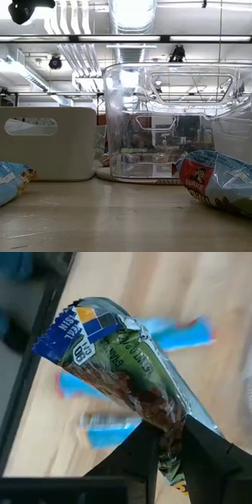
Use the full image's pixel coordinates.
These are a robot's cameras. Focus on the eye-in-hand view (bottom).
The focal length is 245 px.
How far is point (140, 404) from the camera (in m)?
0.089
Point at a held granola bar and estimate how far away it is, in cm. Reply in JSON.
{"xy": [130, 365], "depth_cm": 8.5}
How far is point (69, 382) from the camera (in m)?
0.263
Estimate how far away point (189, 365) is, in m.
0.284
